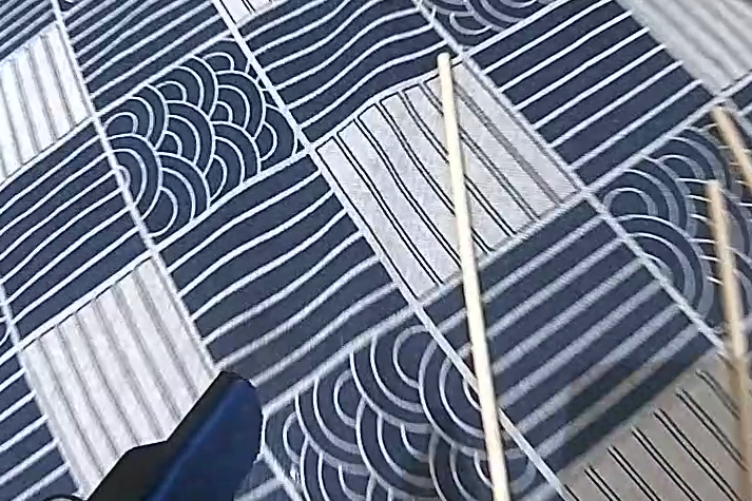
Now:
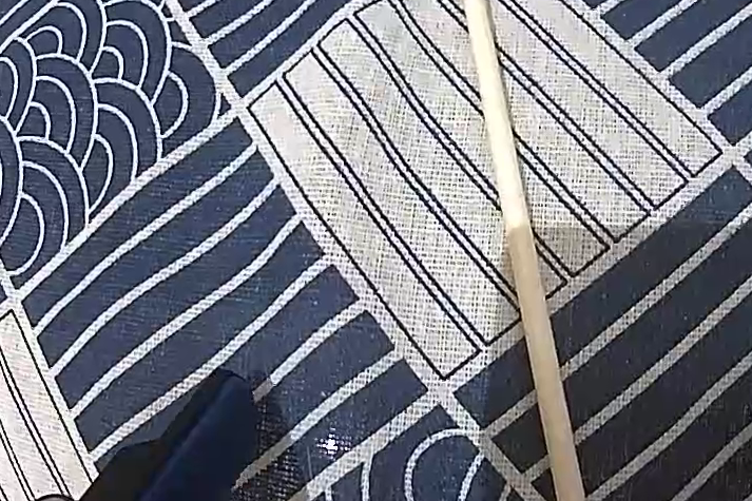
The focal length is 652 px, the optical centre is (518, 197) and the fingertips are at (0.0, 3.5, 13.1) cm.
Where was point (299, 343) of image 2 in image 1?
[339, 277]
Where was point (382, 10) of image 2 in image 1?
[395, 100]
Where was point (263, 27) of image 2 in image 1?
[323, 102]
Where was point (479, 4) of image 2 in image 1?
[450, 101]
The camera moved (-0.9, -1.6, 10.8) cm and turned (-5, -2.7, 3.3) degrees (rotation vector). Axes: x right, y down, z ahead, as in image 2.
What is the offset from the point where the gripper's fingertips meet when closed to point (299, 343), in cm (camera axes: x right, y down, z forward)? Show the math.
In image 1: (339, 277)
Lens distortion: large, but it mostly cancels out here
With the camera's turn undone = (339, 277) rotated by (5, 2.7, -3.3) degrees = (376, 228)
Disparity in y = 228 - 343 = -115 px
Pixels from centre = 228 - 197 = 31 px
Depth = (focal length * move down - pixels from centre * move ahead) / disparity = (652 * (-1.6) - 31 * 10.8) / (-115) = (-1043.2 - 334.8) / (-115) = -1378 / (-115) = 12.0 cm
Right of the camera: about -4.3 cm
Down from the camera: about 2.9 cm
From the fingertips = (right, down, depth) - fingertips = (-4.3, 2.9, 12.0) - (0.0, 3.5, 13.1) = (-4.3, -0.6, -1.1) cm
Is that point where the fingertips would close? maybe
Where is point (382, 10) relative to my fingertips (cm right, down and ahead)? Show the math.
In image 1: (395, 100)
Lens distortion: too large to triangulate
Depth: about 13.9 cm
Right of the camera: about -3.0 cm
Down from the camera: about -4.2 cm
From the fingertips = (right, down, depth) - fingertips = (-3.0, -4.2, 13.9) - (0.0, 3.5, 13.1) = (-3.0, -7.7, 0.8) cm
Is that point where the fingertips would close? no
